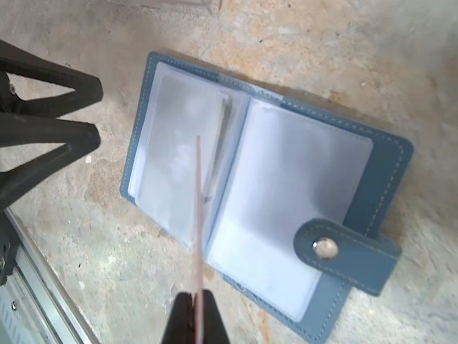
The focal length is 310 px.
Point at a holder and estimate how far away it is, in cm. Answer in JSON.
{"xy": [382, 170], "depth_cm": 13.3}
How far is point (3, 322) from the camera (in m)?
0.382
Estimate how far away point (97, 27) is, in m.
0.257
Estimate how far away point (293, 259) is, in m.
0.157
